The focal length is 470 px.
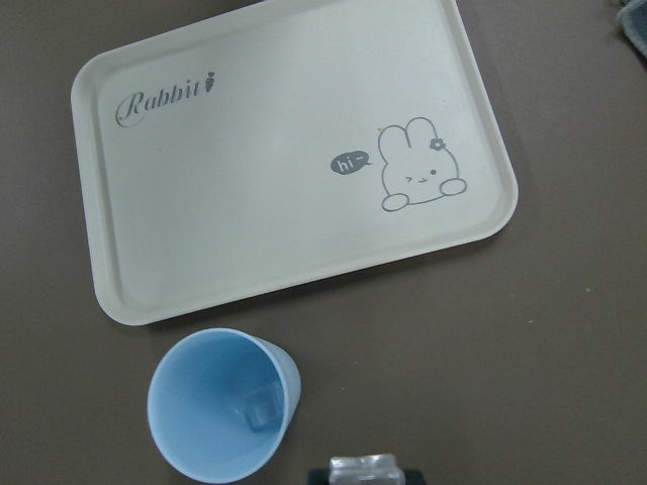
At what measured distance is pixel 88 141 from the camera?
14.83 inches

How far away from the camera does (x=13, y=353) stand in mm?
355

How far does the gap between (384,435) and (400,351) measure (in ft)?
0.17

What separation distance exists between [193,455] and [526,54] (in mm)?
333

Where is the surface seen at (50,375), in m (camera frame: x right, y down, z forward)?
(-0.204, 0.100, 0.346)

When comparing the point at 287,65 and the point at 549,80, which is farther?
the point at 287,65

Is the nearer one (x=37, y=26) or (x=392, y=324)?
(x=392, y=324)

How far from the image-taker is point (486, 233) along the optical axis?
0.995ft

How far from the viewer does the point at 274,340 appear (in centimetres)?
31.9

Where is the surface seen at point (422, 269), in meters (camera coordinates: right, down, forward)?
(0.065, 0.019, 0.312)

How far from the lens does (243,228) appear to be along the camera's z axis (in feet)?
1.12

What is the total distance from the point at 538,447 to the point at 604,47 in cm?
26.8

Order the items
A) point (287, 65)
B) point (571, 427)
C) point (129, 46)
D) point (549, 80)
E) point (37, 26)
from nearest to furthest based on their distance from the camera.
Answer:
1. point (571, 427)
2. point (549, 80)
3. point (287, 65)
4. point (129, 46)
5. point (37, 26)

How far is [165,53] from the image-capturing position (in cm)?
38.6

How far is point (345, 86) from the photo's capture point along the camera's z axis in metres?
0.35

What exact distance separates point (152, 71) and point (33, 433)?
0.960 feet

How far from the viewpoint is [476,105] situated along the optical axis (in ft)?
1.08

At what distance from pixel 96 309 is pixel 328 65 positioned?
0.836 ft

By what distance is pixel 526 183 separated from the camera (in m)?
0.31

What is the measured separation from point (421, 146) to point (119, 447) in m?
0.30

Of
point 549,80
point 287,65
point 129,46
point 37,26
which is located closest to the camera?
point 549,80

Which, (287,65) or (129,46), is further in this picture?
(129,46)

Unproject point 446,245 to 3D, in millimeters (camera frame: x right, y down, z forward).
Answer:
(80, 3, 307)
